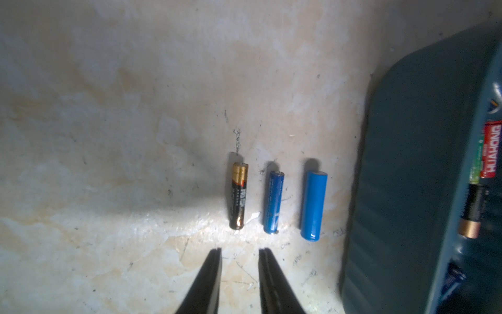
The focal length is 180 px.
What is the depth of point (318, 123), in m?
0.129
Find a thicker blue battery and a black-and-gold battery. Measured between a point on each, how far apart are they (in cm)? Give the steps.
Thicker blue battery: pixel (316, 177), depth ≈ 12.4 cm
Black-and-gold battery: pixel (239, 170), depth ≈ 11.4 cm
Gap in the image plane ≈ 5.4 cm
Depth gap = 12.4 - 11.4 = 1.0 cm
Distance = sqrt(gap in the image plane^2 + depth gap^2) = sqrt(5.4^2 + 1.0^2) = 5.5 cm
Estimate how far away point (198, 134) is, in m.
0.114
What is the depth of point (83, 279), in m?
0.115
